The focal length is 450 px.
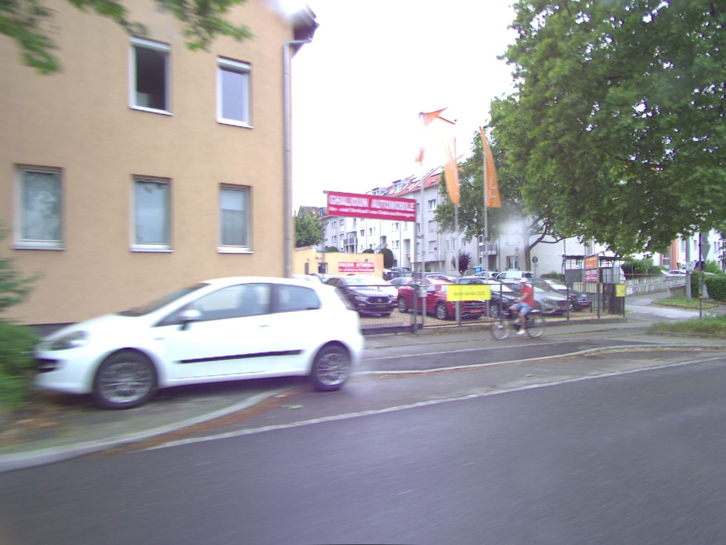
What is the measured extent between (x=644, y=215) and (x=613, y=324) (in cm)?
398

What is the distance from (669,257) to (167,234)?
6536cm

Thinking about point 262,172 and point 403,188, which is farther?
point 403,188

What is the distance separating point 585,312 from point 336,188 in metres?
13.3

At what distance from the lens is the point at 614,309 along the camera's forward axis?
21.4 m

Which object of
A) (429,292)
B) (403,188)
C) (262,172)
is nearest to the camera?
(262,172)

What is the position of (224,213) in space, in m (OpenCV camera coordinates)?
(-3.46, -1.41, 11.21)

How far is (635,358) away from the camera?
834 cm

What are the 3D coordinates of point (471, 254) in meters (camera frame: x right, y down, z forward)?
(13.30, -2.14, 54.76)

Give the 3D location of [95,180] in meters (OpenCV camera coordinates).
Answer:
(-5.67, -1.87, 9.52)

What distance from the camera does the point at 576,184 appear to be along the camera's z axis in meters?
16.6

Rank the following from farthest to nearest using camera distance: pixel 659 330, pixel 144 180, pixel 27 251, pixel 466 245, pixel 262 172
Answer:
1. pixel 466 245
2. pixel 659 330
3. pixel 262 172
4. pixel 144 180
5. pixel 27 251

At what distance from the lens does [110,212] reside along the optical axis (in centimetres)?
965

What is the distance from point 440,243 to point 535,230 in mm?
19690

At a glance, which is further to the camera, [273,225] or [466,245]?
[466,245]

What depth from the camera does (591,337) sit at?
11860mm

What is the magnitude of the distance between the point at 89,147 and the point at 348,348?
24.1 ft

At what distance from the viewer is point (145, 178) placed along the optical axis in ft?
33.4

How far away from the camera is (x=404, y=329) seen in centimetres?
1390

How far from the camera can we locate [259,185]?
37.0 feet

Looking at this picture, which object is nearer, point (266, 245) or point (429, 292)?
point (266, 245)

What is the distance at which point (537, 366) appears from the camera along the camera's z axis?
7.74 metres

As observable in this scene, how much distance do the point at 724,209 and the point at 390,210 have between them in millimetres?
8808
